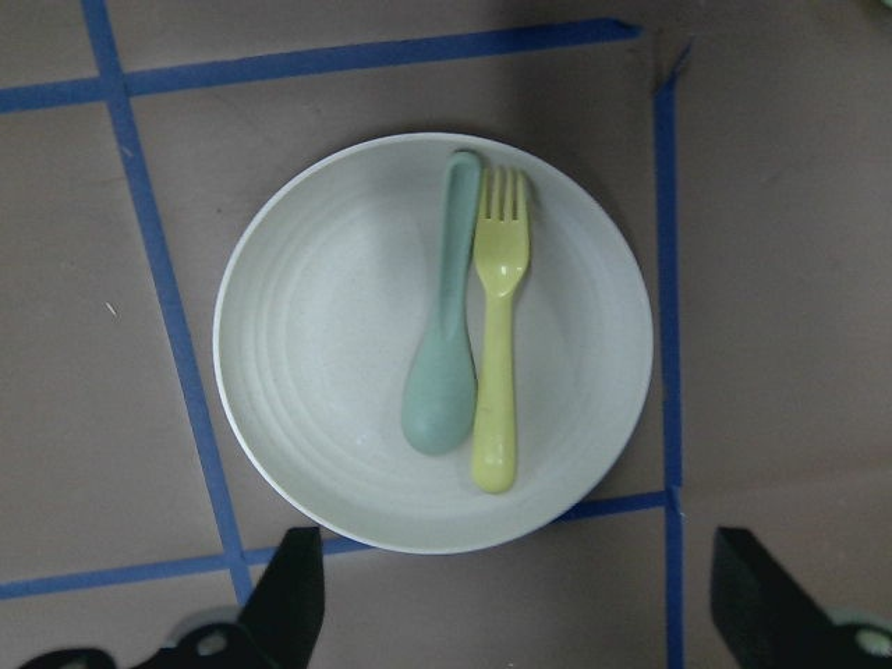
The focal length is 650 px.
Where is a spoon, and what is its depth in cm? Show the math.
Location: (441, 383)
Endpoints: (434, 453), (461, 151)
Size in pixels = sqrt((461 - 434)^2 + (453 - 151)^2) = 303 px
Real size: about 15.2 cm
Distance = focal length * real size / size in pixels = 650 * 15.2 / 303 = 32.6 cm
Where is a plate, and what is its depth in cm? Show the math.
Location: (321, 314)
Endpoints: (213, 342), (651, 342)
Size in pixels = 651 - 213 = 438 px
Real size: about 20.7 cm
Distance = focal length * real size / size in pixels = 650 * 20.7 / 438 = 30.7 cm
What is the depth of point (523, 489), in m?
0.35
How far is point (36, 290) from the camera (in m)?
0.30
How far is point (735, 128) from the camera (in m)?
0.30
